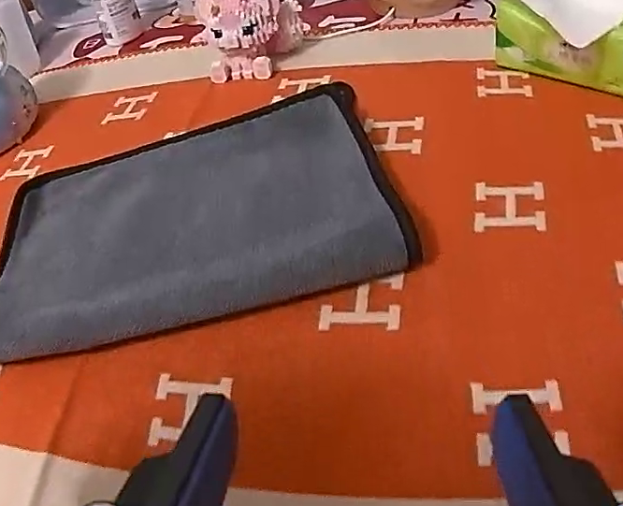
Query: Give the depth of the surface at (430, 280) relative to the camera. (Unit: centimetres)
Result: About 32.9 cm.
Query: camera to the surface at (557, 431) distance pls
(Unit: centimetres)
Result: About 25.3 cm.
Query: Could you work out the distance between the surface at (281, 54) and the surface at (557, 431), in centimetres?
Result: About 42.8 cm.
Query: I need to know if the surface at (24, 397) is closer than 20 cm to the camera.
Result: No.
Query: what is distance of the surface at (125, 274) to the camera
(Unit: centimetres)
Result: About 35.9 cm.
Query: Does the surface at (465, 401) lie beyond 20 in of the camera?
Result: No.
